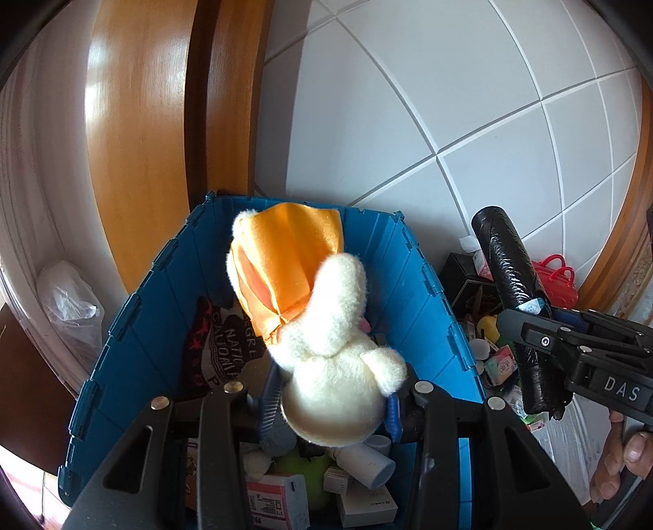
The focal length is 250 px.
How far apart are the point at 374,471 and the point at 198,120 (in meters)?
0.644

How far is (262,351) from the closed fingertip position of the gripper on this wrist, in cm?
27.6

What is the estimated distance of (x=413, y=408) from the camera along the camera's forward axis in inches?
2.92

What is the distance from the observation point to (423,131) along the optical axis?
490 mm

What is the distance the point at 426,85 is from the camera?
0.416 metres

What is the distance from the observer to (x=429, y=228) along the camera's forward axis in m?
0.661

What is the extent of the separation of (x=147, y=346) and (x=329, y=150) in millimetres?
527

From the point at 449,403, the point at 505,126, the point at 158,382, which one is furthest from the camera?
the point at 505,126

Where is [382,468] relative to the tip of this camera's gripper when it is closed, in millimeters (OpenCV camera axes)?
(72, 209, 112)

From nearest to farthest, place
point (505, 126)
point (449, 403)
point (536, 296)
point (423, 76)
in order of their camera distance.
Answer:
point (449, 403), point (536, 296), point (423, 76), point (505, 126)

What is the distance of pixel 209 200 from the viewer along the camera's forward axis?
0.430 metres

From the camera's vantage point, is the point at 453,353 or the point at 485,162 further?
the point at 485,162

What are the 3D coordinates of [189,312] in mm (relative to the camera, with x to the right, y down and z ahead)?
(-221, 60, 361)

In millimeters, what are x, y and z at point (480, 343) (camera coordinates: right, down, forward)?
(396, 173, 539)

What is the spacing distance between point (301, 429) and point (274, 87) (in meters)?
0.593

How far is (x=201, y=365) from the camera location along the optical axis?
12.15 inches

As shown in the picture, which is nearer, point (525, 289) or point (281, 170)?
point (525, 289)

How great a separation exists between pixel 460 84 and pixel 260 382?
0.681 meters

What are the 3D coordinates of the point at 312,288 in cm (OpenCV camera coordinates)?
(-0.5, 0.5, 9.2)

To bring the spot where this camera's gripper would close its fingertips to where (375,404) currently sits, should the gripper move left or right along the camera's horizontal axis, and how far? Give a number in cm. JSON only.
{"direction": "right", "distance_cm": 1.7}

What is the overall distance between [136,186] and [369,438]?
660 millimetres

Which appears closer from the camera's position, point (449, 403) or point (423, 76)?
point (449, 403)

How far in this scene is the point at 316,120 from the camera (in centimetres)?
48.3

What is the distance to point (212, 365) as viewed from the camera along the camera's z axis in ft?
1.023

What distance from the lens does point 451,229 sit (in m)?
0.659

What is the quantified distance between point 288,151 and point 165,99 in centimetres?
30.9

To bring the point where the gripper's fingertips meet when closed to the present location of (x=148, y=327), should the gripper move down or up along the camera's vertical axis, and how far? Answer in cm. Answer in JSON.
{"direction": "down", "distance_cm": 2.8}
